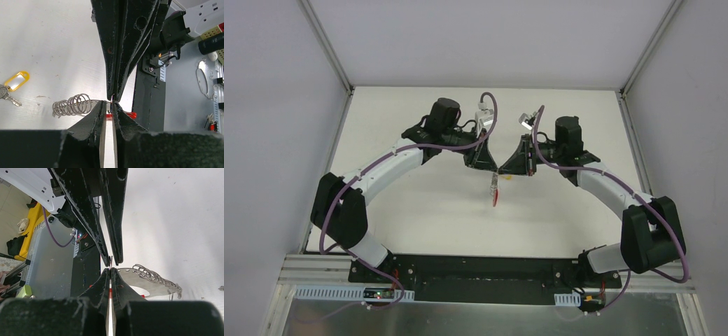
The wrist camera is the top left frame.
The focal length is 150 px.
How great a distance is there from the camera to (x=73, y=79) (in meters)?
0.347

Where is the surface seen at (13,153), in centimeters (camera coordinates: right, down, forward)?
(-2.0, 1.4, 3.0)

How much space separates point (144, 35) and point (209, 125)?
64.6 cm

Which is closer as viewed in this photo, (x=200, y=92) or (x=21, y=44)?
(x=21, y=44)

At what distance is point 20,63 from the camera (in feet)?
0.969

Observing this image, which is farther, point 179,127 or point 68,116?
point 179,127

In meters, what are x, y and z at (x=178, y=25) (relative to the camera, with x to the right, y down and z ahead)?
(0.172, -0.151, 0.394)

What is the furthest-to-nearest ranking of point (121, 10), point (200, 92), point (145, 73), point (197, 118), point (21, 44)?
point (200, 92)
point (197, 118)
point (145, 73)
point (21, 44)
point (121, 10)

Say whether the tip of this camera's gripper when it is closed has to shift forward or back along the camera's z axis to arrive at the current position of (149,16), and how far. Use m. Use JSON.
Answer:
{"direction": "back", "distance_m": 0.041}

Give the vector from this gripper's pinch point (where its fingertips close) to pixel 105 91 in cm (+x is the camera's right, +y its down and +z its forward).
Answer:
(-1.4, 0.0, 23.8)

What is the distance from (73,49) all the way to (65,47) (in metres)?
0.017

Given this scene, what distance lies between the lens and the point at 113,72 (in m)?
0.136

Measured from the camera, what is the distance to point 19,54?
0.974ft

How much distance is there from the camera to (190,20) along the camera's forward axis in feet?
1.215

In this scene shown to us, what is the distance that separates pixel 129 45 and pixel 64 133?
101 millimetres

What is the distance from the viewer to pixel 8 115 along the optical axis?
0.267 metres

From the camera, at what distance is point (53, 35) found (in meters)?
0.342

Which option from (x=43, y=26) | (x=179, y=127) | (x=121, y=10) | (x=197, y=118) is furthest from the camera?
(x=197, y=118)

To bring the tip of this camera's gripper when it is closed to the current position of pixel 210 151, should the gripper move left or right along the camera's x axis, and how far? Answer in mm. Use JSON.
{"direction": "right", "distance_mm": 23}

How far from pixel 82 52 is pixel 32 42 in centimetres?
11.3

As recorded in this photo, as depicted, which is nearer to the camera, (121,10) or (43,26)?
(121,10)

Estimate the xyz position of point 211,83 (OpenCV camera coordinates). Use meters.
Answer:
(0.466, -0.002, 0.707)

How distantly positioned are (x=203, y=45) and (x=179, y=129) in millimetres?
412

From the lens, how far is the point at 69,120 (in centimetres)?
32.5

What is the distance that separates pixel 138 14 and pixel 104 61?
0.981ft

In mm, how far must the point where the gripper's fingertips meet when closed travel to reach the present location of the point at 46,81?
214

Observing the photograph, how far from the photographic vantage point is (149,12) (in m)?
0.106
